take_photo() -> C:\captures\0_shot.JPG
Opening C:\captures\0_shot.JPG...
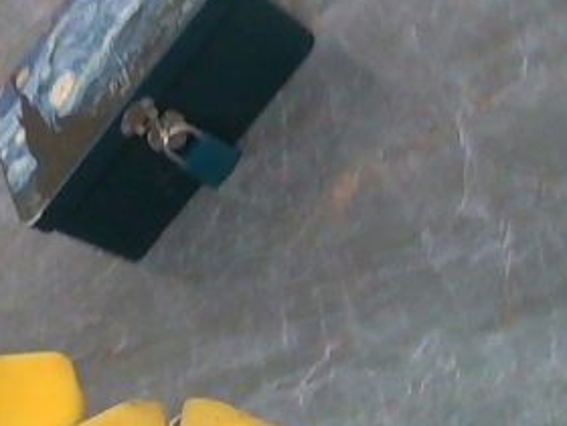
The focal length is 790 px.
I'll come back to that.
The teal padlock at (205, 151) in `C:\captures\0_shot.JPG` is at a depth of 41.5 cm.
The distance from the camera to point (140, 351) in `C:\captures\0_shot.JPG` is 42.6 cm.
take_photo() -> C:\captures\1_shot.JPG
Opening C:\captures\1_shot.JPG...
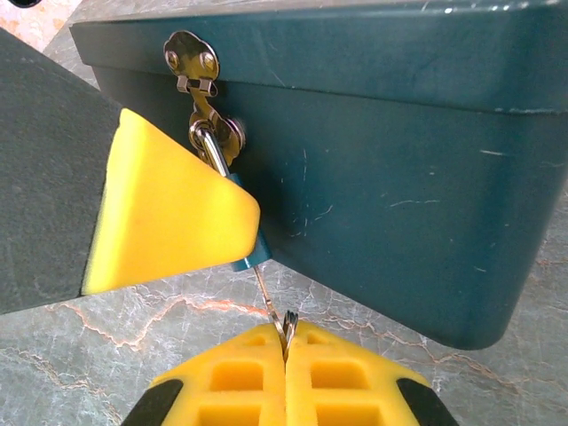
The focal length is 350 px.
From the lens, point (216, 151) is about 9.3 cm away.
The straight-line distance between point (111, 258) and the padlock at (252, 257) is 4.0 cm.
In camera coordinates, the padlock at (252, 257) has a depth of 9.5 cm.
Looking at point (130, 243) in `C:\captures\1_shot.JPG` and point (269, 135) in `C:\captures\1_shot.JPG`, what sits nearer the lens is point (130, 243) in `C:\captures\1_shot.JPG`.
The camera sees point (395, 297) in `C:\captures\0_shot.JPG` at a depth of 33.6 cm.
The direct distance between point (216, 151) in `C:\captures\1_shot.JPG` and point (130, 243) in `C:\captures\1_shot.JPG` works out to 3.7 cm.
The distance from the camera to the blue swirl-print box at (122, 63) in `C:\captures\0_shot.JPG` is 39.6 cm.
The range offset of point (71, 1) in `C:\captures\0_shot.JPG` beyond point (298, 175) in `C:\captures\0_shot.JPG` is 6.5 cm.
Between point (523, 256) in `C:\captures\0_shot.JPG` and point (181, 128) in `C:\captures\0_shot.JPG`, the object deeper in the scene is point (181, 128) in `C:\captures\0_shot.JPG`.
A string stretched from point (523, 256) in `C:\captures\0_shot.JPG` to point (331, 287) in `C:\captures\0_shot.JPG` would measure 8.7 cm.
